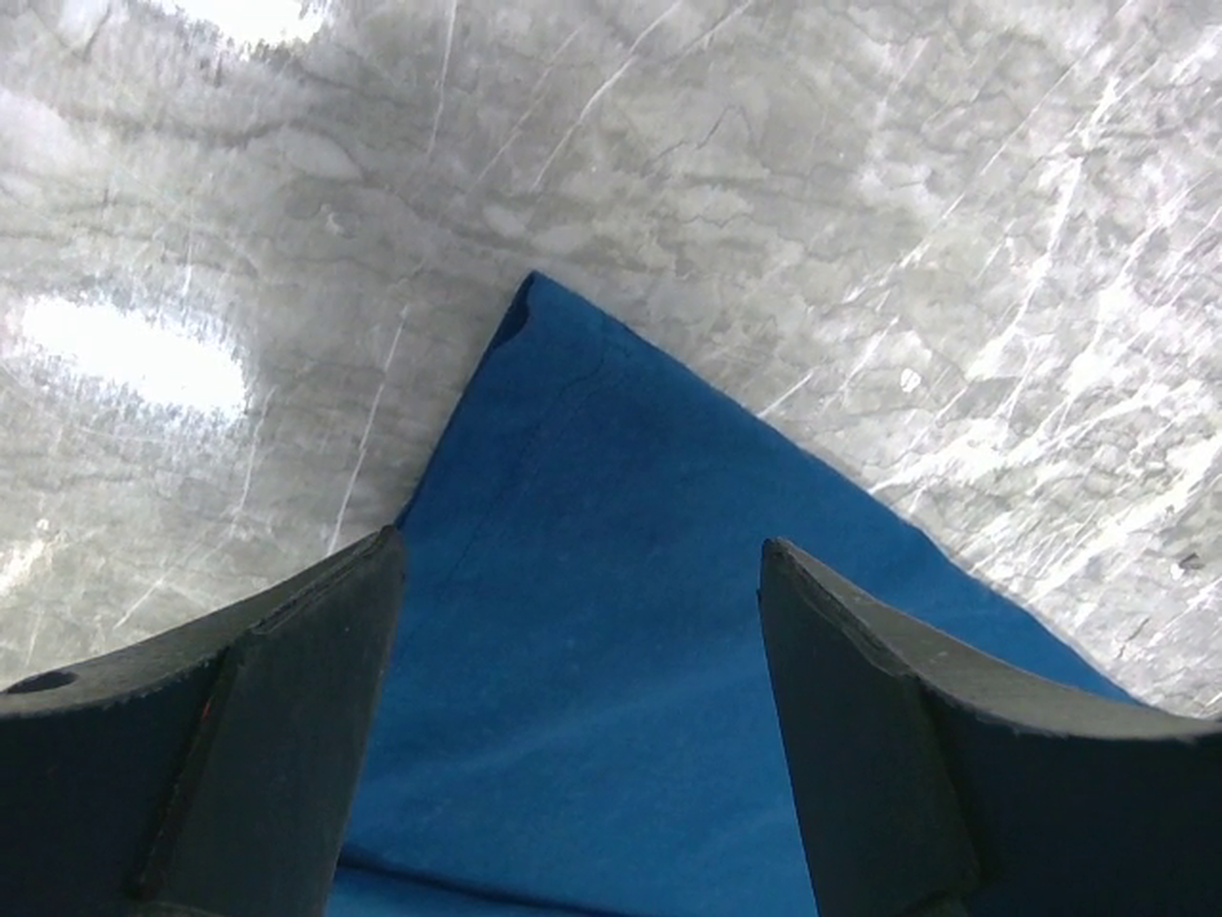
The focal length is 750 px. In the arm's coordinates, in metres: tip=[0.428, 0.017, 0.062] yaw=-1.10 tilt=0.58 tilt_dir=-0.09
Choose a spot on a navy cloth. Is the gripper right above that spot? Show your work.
Navy cloth: at (579, 759)
Where the gripper would land: (525, 464)
Error right in the picture ~ 0.014 m
Error up in the picture ~ -0.107 m
Picture right, in the arm's axes = (cos(yaw), sin(yaw)) = (cos(-1.10), sin(-1.10)) = (0.454, -0.891)
Picture up, in the arm's axes = (-sin(yaw), cos(yaw)) = (0.891, 0.454)
Move = error right * picture right + error up * picture up = 0.014 * (0.454, -0.891) + (-0.107) * (0.891, 0.454) = (-0.089, -0.061) m
New position = tip + move = (0.428, 0.017) + (-0.089, -0.061) = (0.339, -0.044) m
Distance to move = sqrt((-0.089)**2 + (-0.061)**2) = 0.108 m
Lined up (within 0.02 m)? 0.108 >= 0.02, so no
